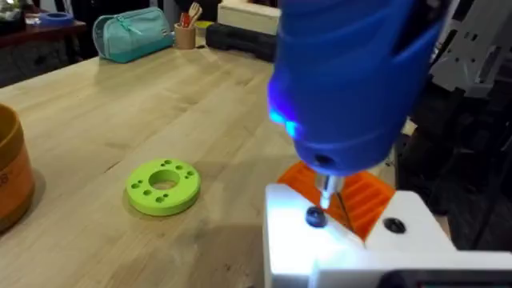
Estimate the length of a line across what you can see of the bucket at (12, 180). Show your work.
Actual span ~ 11.2 cm
Opposite edges: (17, 115), (17, 222)
Span in the image = 222 - 115 = 107 px
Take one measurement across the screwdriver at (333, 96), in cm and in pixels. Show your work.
Actual span ~ 5.3 cm
Opposite edges: (269, 88), (409, 106)
Span in the image = sqrt((409 - 269)**2 + (106 - 88)**2) = 141 px
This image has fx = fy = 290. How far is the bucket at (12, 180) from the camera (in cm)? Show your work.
Depth = focal length * actual span / span in the image = 290 * 11.2 / 107 = 30.4 cm
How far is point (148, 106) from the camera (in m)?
0.54
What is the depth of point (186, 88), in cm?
62.2
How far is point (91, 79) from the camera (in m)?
0.60
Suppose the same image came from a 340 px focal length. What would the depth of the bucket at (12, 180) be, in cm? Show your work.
Depth = focal length * actual span / span in the image = 340 * 11.2 / 107 = 35.6 cm
